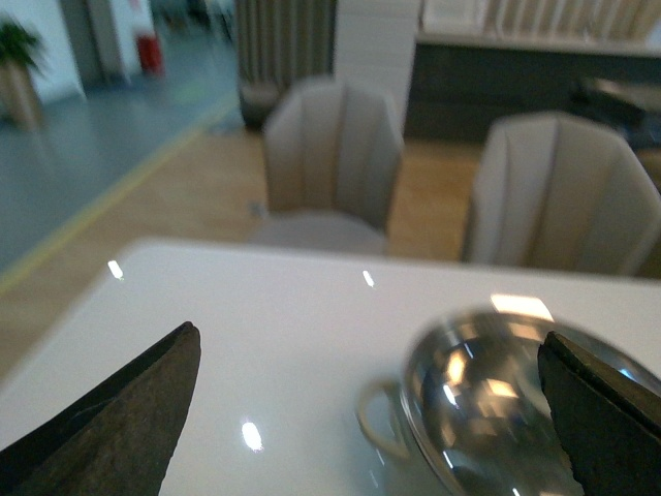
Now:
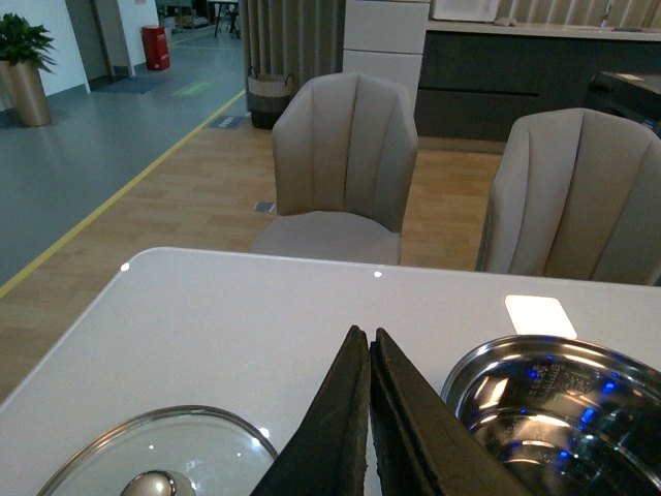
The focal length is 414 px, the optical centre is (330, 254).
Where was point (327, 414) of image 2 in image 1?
on the gripper
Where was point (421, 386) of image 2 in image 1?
on the gripper
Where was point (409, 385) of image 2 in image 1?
on the gripper
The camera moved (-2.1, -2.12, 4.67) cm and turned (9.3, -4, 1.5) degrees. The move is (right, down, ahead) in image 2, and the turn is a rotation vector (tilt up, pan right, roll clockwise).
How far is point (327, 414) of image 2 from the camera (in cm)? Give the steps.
Match in image 1: it moves with the camera, so can't triangulate
Depth by eye ≈ 6.9 cm
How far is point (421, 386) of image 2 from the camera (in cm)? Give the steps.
Match in image 1: it moves with the camera, so can't triangulate
Depth by eye ≈ 7.8 cm
